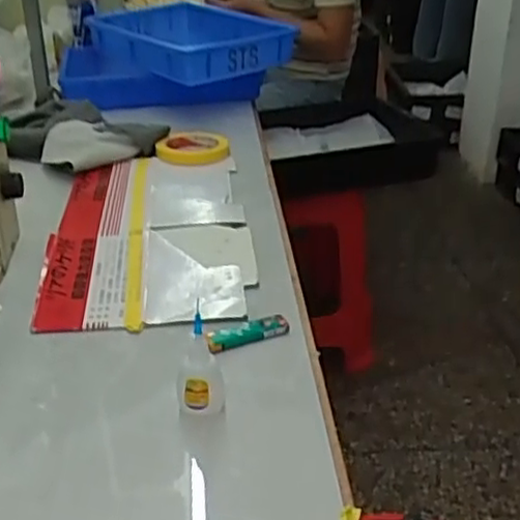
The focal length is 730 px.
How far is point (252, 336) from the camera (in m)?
0.66
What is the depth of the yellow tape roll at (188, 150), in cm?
109.4
